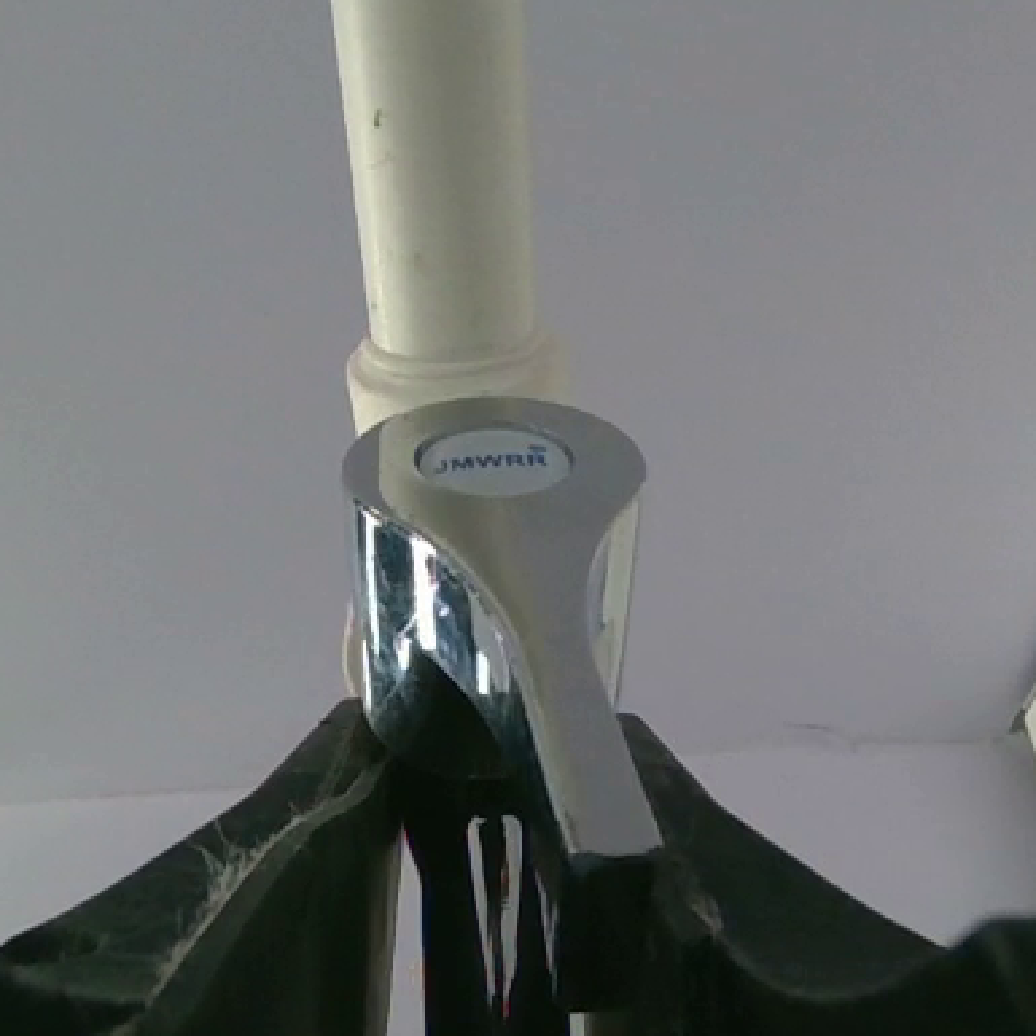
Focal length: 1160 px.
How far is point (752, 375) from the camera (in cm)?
63.6
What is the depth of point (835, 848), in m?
0.922
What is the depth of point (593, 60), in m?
0.489
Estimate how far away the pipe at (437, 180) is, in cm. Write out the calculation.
Actual size: about 2.5 cm
Edge pixels: (352, 186), (530, 174)
Size in pixels = sqrt((530 - 352)^2 + (186 - 174)^2) = 178 px
Depth = focal length * actual size / size in pixels = 1160 * 2.5 / 178 = 16.3 cm
